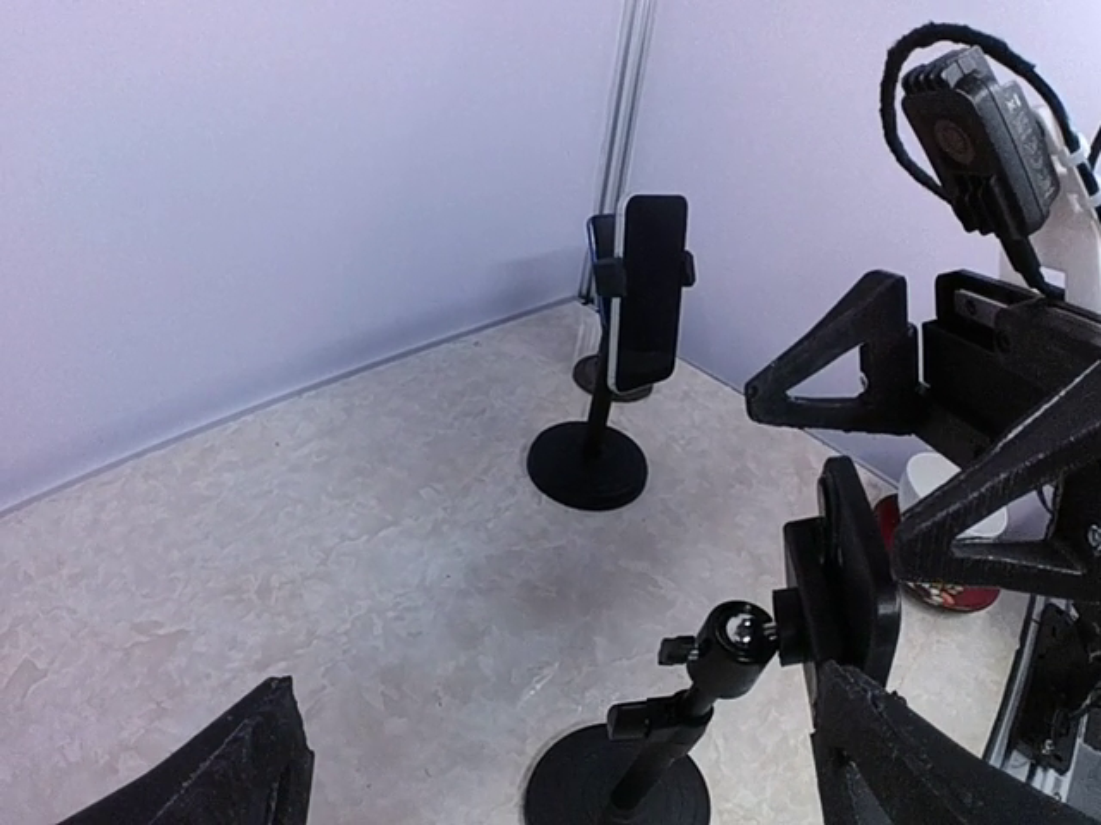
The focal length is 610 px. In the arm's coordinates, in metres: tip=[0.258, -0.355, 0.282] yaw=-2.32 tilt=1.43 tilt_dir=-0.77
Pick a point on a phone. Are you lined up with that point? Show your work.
Phone: pixel (651, 222)
Spot straight below the gripper: below the picture
Error right in the picture: about 0.075 m
Error up in the picture: about 0.362 m
Picture right, in the arm's axes = (cos(yaw), sin(yaw)) = (cos(-2.32), sin(-2.32)) = (-0.681, -0.732)
Picture up, in the arm's axes = (-sin(yaw), cos(yaw)) = (0.732, -0.681)
Move = error right * picture right + error up * picture up = 0.075 * (-0.681, -0.732) + 0.362 * (0.732, -0.681) = (0.214, -0.301) m
Target = tip + move = (0.258, -0.355) + (0.214, -0.301) = (0.472, -0.656) m
Distance to move = sqrt(0.214^2 + (-0.301)^2) = 0.369 m
Lined up (within 0.02 m)? 0.369 >= 0.02, so no
